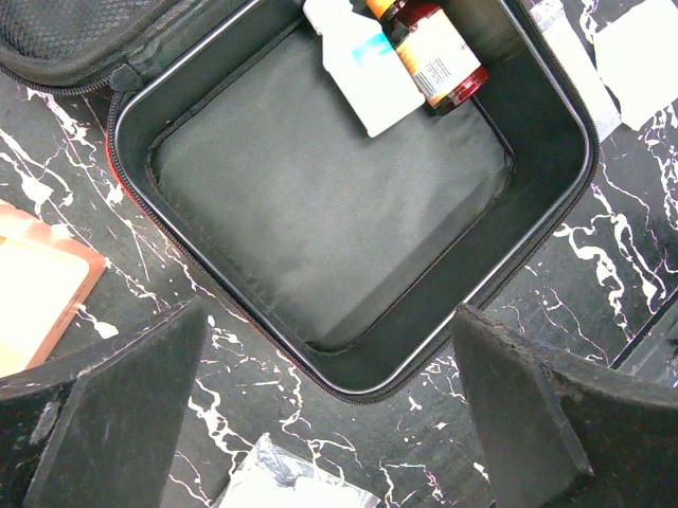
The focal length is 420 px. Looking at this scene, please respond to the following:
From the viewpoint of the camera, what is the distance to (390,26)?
0.295 metres

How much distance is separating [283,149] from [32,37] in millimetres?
156

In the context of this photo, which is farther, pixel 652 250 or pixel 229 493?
pixel 652 250

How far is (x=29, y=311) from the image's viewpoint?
27.5cm

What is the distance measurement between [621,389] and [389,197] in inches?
10.55

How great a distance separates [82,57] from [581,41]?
0.397 meters

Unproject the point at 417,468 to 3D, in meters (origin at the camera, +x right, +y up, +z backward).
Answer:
(0.075, -0.184, -0.358)

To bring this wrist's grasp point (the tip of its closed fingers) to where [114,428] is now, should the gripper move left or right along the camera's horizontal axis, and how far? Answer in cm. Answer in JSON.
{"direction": "left", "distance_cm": 4.5}

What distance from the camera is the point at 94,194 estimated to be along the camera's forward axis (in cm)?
28.2

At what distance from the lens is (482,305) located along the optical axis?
10.53 inches

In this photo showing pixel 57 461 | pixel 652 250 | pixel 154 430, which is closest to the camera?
pixel 57 461

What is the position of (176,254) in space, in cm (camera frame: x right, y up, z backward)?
(-11.1, 0.2, -29.8)

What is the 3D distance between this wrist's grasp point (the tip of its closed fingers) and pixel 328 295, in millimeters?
173

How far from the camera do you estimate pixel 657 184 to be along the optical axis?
402 mm

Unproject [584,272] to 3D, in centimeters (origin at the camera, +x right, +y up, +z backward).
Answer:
(23.8, -1.5, -38.8)

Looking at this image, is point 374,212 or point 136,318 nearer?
point 136,318

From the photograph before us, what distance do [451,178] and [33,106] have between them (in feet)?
1.000

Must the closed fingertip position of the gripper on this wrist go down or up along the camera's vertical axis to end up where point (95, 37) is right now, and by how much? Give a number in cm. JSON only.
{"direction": "up", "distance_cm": 12.3}

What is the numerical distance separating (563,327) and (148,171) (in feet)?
1.238

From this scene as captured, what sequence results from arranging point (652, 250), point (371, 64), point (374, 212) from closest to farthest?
1. point (371, 64)
2. point (374, 212)
3. point (652, 250)

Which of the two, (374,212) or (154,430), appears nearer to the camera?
(154,430)

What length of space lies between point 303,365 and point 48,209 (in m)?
0.201

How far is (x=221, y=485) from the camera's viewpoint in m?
0.317

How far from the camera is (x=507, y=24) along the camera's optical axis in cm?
26.6

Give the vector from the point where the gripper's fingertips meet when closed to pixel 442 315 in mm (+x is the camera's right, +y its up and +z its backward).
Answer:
(74, -19, -120)

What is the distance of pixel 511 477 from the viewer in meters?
0.098

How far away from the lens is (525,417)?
9.1cm
